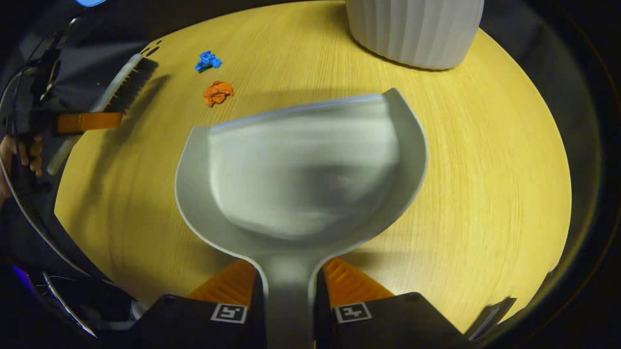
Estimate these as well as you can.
> Depth to pixel (x=122, y=219), please. Report lengths in cm.
Approx. 18.7 centimetres.
> At what distance from the camera does pixel (x=234, y=228) appear? Report lengths in cm.
Approx. 15.5 centimetres.
> Range to pixel (x=118, y=135)? Report lengths in cm.
Approx. 24.7 centimetres.
> How far apart are pixel (x=413, y=230) and pixel (x=335, y=43) in real space, point to point? Report lengths in cm.
Approx. 28.7 centimetres.
> camera to pixel (x=413, y=230) distance pls
Report lengths in cm.
Approx. 14.7 centimetres.
> What distance separates pixel (x=335, y=43) from the camera? Report lengths in cm.
Approx. 24.3 centimetres.
